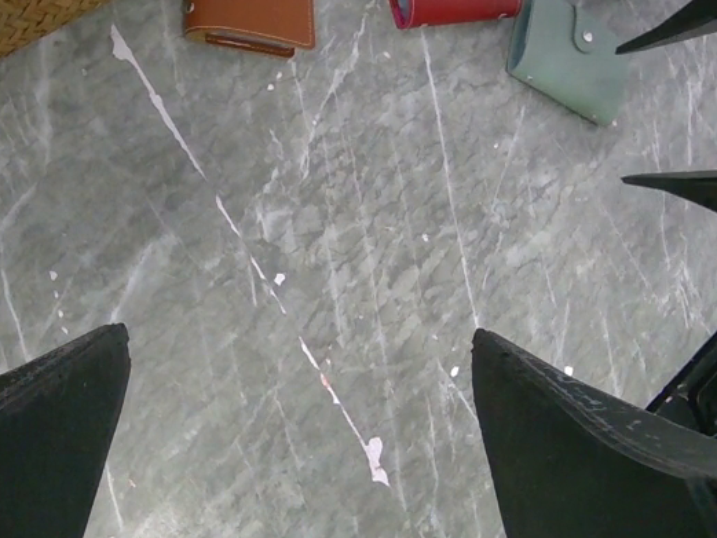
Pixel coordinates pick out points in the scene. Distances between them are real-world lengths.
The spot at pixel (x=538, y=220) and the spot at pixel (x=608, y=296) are 92 mm apart.
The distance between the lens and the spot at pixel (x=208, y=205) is 350 mm.
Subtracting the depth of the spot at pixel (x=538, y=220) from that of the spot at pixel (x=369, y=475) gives -87 mm.
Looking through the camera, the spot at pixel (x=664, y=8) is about 566 mm away.
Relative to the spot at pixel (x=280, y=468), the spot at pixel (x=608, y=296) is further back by 141 mm.
